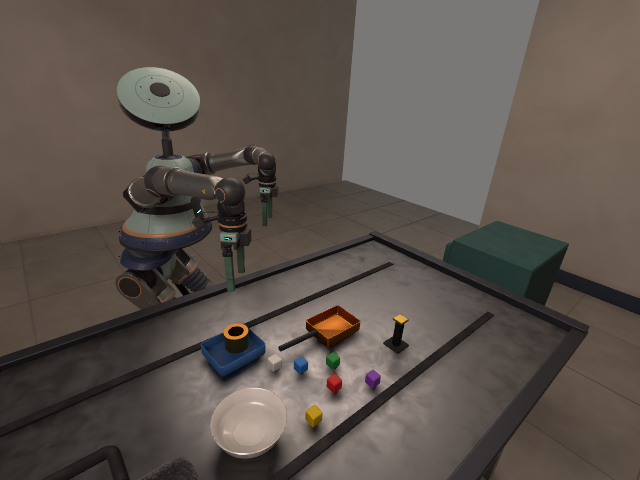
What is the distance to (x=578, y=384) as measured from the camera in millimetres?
1972

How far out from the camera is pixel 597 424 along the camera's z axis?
173.9 centimetres

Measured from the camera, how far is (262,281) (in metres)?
1.325

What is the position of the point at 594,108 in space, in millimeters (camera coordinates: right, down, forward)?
(2029, -972, 2567)

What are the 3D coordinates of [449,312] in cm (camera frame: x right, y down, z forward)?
(45.1, 25.2, 120.9)

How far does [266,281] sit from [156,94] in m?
0.789

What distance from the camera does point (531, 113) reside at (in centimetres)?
288.1

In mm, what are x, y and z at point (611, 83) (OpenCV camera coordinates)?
(2068, -1110, 2463)

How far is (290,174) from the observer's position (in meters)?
4.940

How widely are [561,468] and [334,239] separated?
246.7cm

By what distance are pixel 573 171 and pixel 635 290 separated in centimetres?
100.9

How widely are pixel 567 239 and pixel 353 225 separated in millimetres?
1997

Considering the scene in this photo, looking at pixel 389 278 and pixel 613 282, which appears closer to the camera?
pixel 389 278

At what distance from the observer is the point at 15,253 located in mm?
2968

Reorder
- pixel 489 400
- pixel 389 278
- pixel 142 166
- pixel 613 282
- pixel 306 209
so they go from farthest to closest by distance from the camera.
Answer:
1. pixel 306 209
2. pixel 142 166
3. pixel 613 282
4. pixel 389 278
5. pixel 489 400

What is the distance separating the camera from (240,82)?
4.005 meters

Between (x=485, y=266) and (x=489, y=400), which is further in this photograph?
(x=485, y=266)

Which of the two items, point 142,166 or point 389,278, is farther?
point 142,166

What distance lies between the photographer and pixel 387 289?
1.322m

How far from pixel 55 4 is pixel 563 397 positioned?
451.1 centimetres

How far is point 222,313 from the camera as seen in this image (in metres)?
1.136

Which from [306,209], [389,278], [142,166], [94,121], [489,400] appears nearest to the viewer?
[489,400]

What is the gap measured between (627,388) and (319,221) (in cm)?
289.1
